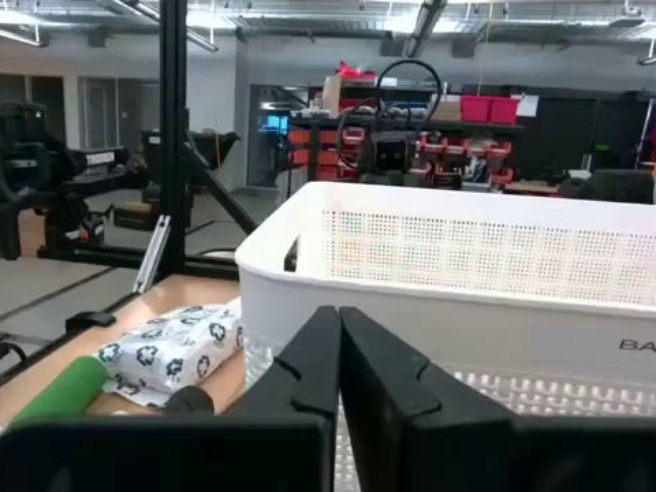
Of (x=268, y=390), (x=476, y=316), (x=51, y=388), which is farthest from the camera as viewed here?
(x=51, y=388)

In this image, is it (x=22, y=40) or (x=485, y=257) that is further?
(x=22, y=40)

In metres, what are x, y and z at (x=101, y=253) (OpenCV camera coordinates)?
(-0.444, 0.015, 0.829)

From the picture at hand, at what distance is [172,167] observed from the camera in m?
0.778

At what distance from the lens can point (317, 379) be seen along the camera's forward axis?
0.067 metres

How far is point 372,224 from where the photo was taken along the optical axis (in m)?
0.418

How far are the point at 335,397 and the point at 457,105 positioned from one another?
2.358 m

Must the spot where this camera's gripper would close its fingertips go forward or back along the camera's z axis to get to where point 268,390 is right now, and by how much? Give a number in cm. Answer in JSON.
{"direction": "back", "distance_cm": 4.6}

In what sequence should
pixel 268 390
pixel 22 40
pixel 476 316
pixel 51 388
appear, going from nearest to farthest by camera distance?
pixel 268 390
pixel 476 316
pixel 51 388
pixel 22 40

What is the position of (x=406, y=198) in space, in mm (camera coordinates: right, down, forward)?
(71, -43, 412)

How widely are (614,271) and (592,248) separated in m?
0.028

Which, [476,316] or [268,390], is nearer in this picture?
[268,390]

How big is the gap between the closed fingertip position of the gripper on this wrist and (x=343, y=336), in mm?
21

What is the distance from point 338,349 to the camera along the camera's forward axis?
80mm

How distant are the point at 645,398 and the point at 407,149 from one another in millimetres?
511

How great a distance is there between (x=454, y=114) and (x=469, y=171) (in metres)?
0.292

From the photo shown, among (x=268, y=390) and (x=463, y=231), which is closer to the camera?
(x=268, y=390)

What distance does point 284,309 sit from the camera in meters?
0.133

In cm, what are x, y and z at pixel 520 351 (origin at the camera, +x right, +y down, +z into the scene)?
(5.4, 3.0, 13.0)

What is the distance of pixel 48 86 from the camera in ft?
15.430

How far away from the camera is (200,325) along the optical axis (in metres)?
0.483

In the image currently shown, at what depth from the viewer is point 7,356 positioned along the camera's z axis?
473 millimetres

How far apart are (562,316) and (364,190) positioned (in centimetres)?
29.5

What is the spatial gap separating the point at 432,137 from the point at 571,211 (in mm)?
1961

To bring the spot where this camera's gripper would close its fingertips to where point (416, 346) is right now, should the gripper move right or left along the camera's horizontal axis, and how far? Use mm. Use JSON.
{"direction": "right", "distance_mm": 24}

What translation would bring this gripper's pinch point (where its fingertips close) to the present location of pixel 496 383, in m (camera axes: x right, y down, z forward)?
(0.048, 0.021, 0.023)

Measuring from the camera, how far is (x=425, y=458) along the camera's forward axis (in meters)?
0.052
